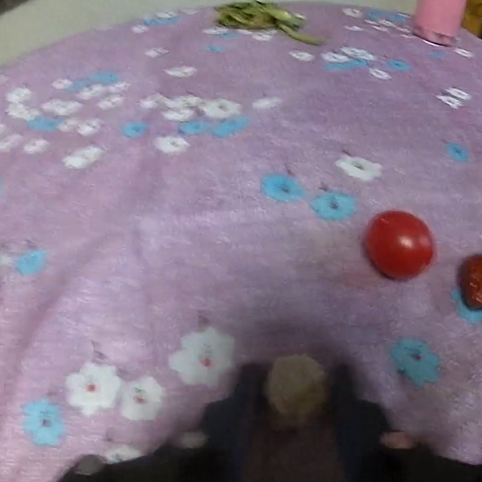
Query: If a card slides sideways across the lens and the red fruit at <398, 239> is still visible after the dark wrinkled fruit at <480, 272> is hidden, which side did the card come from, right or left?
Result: Right
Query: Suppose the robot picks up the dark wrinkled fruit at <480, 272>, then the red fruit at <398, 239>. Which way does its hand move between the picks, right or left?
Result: Left
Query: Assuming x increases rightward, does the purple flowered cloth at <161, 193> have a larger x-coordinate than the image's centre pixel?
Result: No
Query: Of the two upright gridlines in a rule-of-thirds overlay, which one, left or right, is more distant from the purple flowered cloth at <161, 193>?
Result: Right
